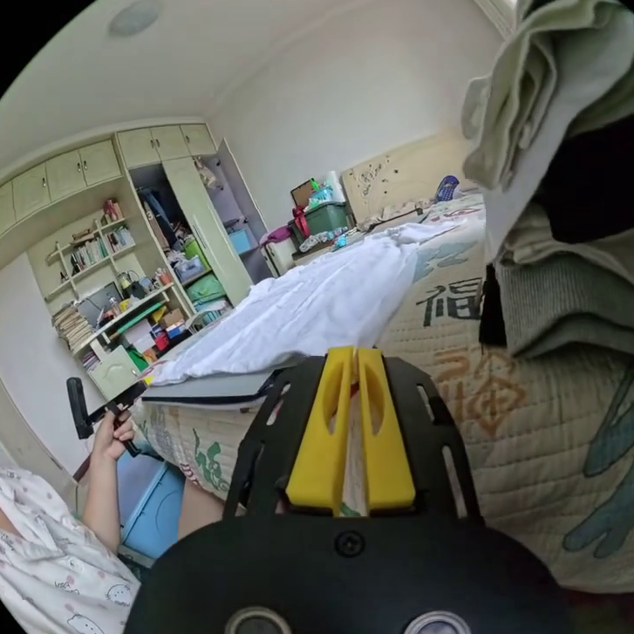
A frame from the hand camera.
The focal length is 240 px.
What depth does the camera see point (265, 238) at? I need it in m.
2.77 m

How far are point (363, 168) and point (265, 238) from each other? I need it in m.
1.29 m

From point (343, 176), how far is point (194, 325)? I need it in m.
2.16 m

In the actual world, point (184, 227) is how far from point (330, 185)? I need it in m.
1.77 m

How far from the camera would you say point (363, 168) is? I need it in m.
2.27 m

